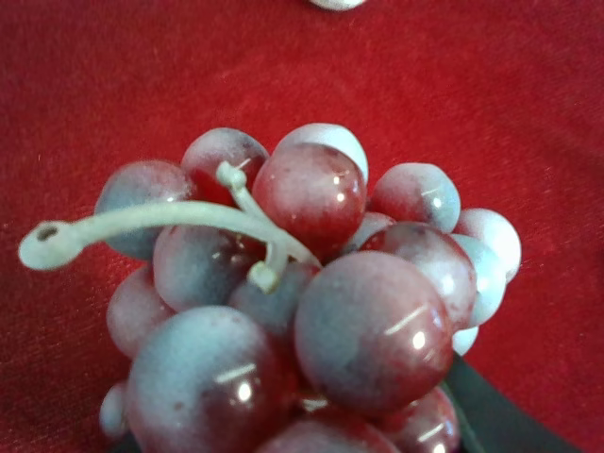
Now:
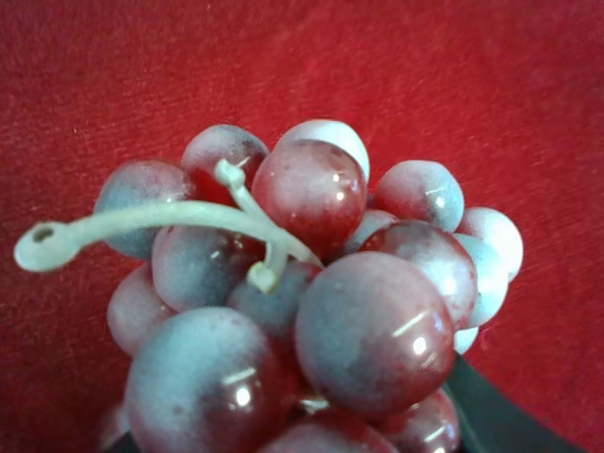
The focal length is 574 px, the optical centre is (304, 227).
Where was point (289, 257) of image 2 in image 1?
moved
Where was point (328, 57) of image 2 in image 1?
[265, 91]
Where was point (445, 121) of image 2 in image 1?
[370, 144]
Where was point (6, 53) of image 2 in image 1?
out of view
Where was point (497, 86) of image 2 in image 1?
[416, 113]
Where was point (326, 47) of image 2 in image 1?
[262, 83]
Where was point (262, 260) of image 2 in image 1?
moved
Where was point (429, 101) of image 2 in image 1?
[356, 127]
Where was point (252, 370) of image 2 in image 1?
moved
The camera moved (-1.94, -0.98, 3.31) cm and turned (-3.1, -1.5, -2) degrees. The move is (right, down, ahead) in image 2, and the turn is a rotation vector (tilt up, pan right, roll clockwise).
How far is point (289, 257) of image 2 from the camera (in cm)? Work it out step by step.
In image 1: it moved, so can't triangulate
Depth ≈ 9.4 cm
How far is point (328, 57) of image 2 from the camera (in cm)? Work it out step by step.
In image 1: (265, 91)
Lens distortion: small
Corrected for the turn = (265, 91) rotated by (3.1, 1.5, 2) degrees = (285, 57)
Shift in x = 285 − 328 = -43 px
Pixels from centre = 285 − 304 = -19 px
Depth = (focal length × move right − pixels from centre × move ahead) / shift = (574 × (-1.94) − (-19) × 3.31) / (-43) = (-1113.56 − (-62.89)) / (-43) = -1050.67 / (-43) = 24.4 cm
